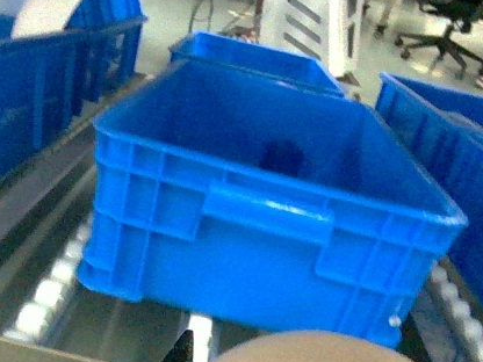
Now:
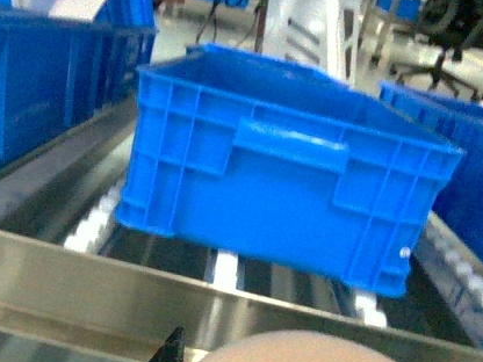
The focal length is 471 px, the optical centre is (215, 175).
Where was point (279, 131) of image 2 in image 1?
[254, 200]
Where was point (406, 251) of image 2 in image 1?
[397, 320]
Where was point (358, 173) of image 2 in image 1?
[344, 241]
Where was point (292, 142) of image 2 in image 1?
[268, 211]
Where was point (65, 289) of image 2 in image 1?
out of view
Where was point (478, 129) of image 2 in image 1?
out of view
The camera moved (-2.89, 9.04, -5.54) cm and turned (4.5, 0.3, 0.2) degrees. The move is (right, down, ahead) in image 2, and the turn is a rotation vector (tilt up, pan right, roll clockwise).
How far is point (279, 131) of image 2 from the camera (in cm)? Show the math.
In image 1: (254, 200)
Lens distortion: small
Corrected for the turn = (254, 200) rotated by (-4.5, -0.3, -0.2) degrees = (252, 237)
Shift in y = 237 - 131 = 106 px
Pixels from centre = 237 - 175 = 62 px
Depth = (focal length * move down - pixels from centre * move ahead) / shift = (471 * 9.04 - 62 * (-5.54)) / 106 = (4257.84 - (-343.48)) / 106 = 4601.32 / 106 = 43.4 cm
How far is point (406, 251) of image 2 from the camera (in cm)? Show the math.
In image 1: (397, 320)
Lens distortion: small
Corrected for the turn = (397, 320) rotated by (-4.5, -0.3, -0.2) degrees = (400, 361)
Shift in y = 361 - 251 = 110 px
Pixels from centre = 361 - 175 = 186 px
Depth = (focal length * move down - pixels from centre * move ahead) / shift = (471 * 9.04 - 186 * (-5.54)) / 110 = (4257.84 - (-1030.44)) / 110 = 5288.28 / 110 = 48.1 cm
